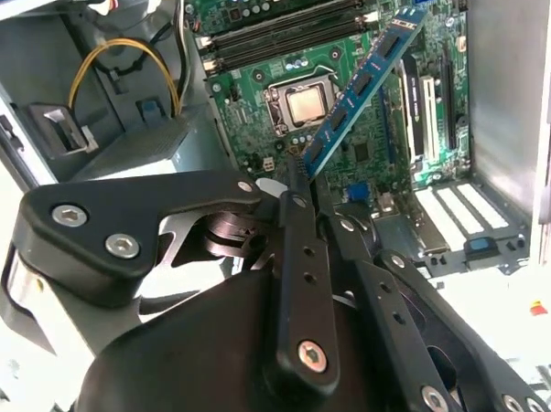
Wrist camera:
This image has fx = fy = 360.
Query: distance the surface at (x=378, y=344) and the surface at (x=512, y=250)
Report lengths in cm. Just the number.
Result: 27.1
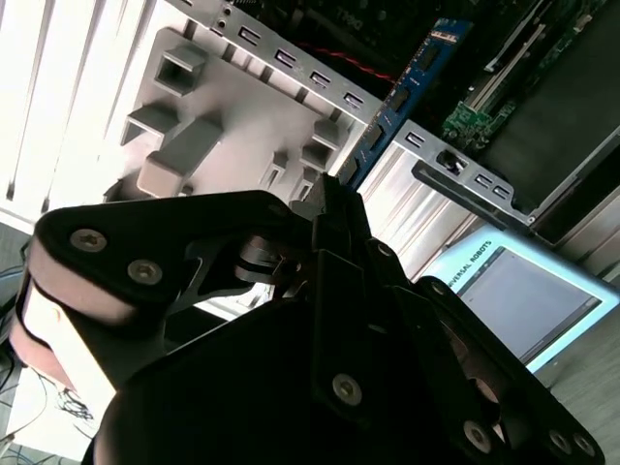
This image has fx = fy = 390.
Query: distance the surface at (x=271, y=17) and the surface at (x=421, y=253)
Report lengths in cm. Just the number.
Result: 30.7
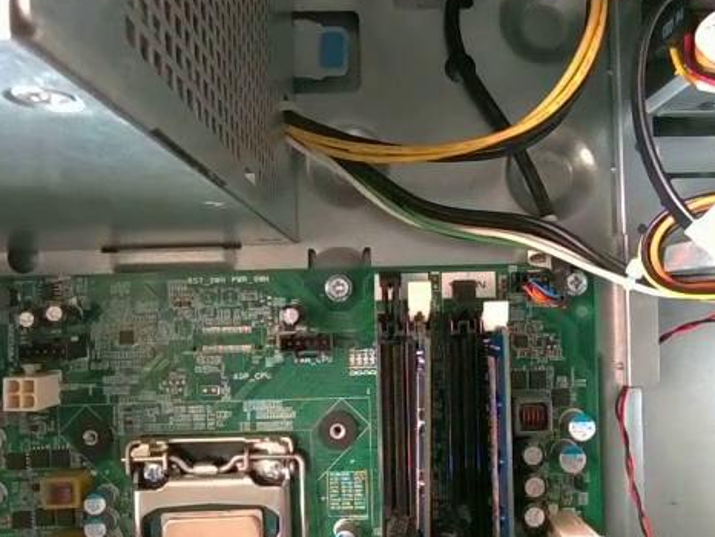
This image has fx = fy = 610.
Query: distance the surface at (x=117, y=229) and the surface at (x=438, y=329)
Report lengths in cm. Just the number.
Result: 8.9
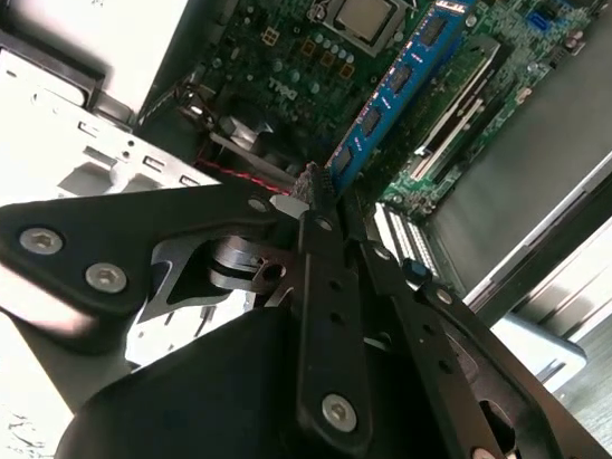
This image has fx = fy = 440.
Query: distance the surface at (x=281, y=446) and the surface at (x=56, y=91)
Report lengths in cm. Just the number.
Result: 22.5
